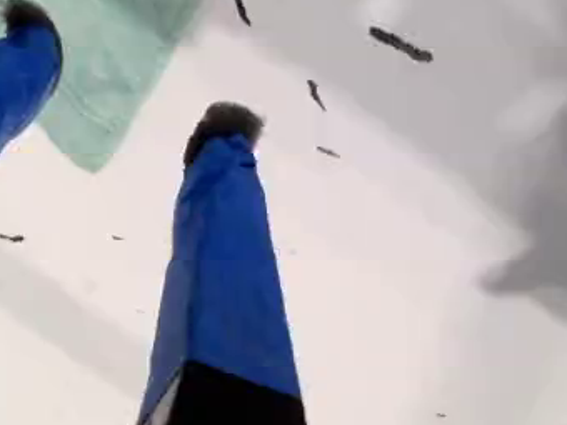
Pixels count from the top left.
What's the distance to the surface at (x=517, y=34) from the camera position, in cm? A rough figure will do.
18

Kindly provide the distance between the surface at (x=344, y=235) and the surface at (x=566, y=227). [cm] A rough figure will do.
5

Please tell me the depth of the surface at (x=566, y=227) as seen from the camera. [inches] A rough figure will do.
8

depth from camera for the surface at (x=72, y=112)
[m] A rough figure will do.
0.24

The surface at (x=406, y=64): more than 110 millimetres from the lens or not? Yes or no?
yes

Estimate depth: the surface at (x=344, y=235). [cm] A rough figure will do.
22

